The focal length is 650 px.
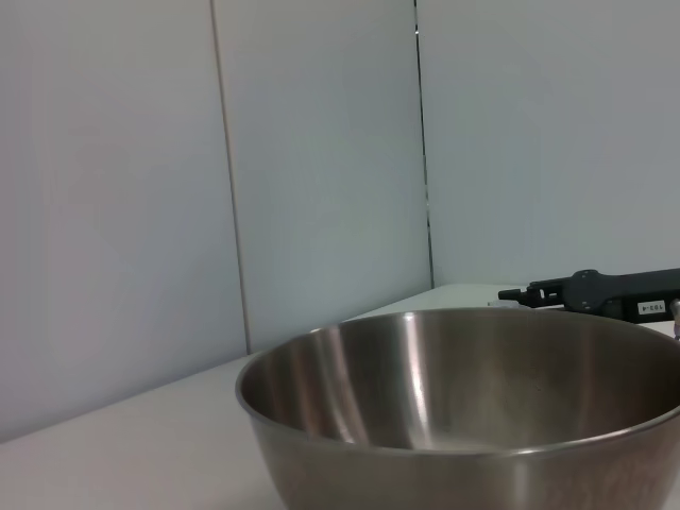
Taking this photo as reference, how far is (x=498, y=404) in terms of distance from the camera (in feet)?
1.260

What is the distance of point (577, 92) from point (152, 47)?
1.757 ft

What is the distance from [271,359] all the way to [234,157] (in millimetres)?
372

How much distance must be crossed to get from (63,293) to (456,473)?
41.9 centimetres

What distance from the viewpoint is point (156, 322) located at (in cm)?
61.1

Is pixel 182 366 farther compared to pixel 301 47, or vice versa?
pixel 301 47

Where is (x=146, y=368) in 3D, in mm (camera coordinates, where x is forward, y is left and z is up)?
(604, 173, -103)

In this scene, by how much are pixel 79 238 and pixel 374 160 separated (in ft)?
1.448

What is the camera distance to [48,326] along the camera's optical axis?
53.3 centimetres

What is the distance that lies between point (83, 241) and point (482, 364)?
351 millimetres

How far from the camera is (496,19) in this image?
89.3 centimetres

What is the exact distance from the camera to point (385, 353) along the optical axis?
15.74 inches

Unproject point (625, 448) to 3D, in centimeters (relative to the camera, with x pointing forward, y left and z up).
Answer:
(22.6, -10.1, -6.6)

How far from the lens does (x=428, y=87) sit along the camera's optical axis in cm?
97.8

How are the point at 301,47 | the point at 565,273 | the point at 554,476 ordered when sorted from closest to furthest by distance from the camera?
the point at 554,476, the point at 301,47, the point at 565,273

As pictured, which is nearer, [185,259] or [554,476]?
[554,476]

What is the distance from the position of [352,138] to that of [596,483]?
2.159ft

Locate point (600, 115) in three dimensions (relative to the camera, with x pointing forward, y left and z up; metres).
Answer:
(0.823, -0.337, 0.180)

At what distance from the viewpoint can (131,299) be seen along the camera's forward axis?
0.590m

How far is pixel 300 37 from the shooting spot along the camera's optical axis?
75.7 centimetres

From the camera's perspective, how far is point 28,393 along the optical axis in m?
0.524

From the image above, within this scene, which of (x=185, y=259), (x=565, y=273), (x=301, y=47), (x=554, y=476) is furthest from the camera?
(x=565, y=273)

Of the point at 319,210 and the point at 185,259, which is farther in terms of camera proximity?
the point at 319,210
